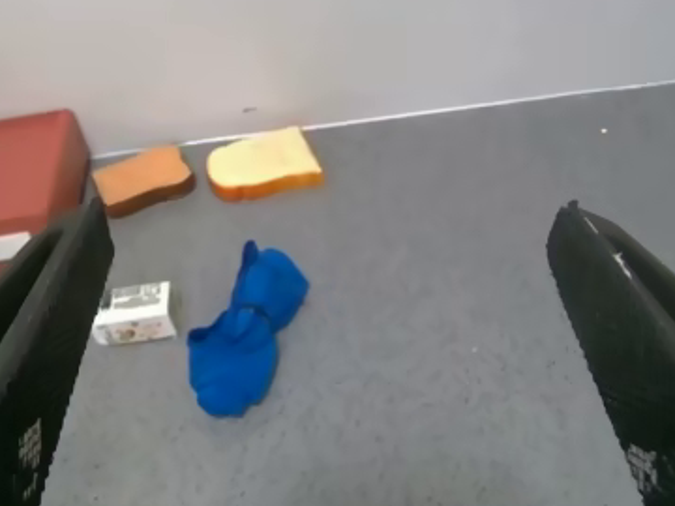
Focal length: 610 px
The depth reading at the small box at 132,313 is 0.555 m.
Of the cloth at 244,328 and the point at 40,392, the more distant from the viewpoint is the cloth at 244,328.
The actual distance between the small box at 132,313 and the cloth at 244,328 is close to 0.117 m.
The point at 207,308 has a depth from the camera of 0.610 m.
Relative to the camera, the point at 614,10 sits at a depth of 0.782 m.
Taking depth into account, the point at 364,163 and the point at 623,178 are 0.296 m apart.
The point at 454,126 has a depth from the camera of 0.815 m.
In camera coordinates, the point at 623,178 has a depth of 0.723 m.
